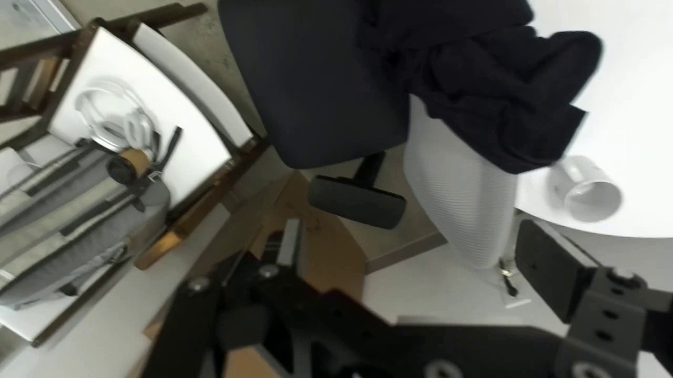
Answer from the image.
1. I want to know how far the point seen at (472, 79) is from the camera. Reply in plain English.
Estimated at 32.2 cm.
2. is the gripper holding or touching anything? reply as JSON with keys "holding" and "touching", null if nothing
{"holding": null, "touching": null}
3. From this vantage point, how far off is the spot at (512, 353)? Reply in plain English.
Roughly 8.8 cm from the viewpoint.
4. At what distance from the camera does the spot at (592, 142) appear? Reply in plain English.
Close to 66.5 cm.
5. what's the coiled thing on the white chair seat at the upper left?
It's a bundled white cable.
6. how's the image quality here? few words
soft and slightly blurry, whites overexposed
